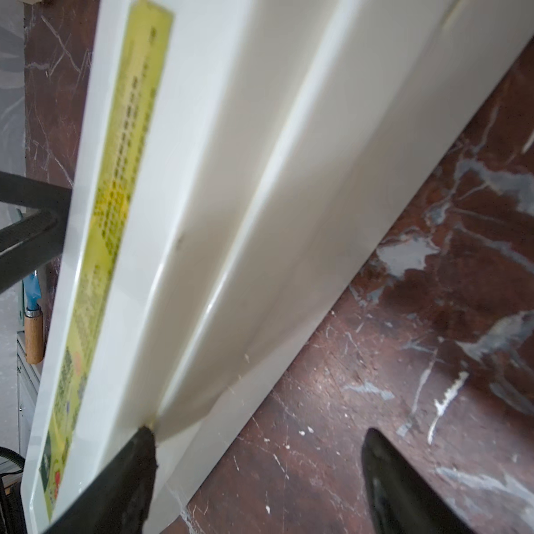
| jaw alignment to the yellow-green label | 27mm to the left, 103mm up |
| approach-axis distance from the fingertips to the yellow-green label | 17mm |
